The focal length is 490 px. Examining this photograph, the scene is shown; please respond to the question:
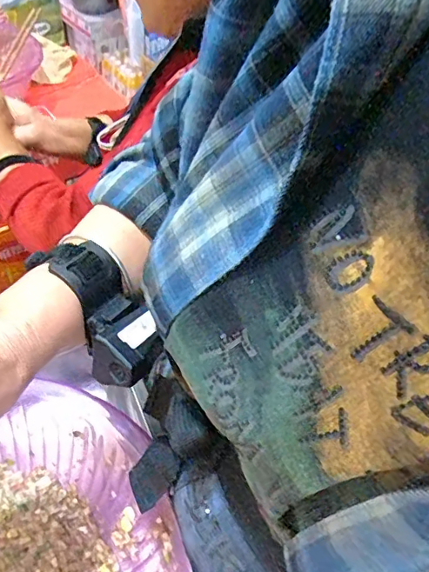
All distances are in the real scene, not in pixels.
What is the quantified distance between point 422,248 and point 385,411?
0.05 m

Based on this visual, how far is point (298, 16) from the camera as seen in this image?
0.636 feet

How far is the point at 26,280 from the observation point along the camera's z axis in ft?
0.95

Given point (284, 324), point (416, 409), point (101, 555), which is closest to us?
point (416, 409)

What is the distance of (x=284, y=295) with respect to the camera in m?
0.19

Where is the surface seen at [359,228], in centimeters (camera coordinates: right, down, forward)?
(4.7, -1.9, 17.4)

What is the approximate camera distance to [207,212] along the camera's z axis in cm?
20.8

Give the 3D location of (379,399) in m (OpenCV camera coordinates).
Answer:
(0.048, 0.034, 0.150)

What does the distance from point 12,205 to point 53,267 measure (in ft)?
1.11

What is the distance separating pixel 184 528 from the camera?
0.28m

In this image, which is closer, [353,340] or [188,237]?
[353,340]

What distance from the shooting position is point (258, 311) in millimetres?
195

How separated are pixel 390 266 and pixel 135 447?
25.9cm

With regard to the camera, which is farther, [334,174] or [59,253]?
[59,253]

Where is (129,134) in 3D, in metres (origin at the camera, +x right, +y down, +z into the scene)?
(-0.109, -0.188, 0.623)

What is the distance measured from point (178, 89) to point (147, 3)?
293mm

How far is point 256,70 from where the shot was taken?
0.678 ft

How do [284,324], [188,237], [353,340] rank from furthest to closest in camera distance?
1. [188,237]
2. [284,324]
3. [353,340]

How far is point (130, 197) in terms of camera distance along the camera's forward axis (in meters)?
0.33

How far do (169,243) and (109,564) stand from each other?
11.80 inches

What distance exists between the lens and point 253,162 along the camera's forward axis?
195mm

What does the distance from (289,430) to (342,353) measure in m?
0.03

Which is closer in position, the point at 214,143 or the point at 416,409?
the point at 416,409
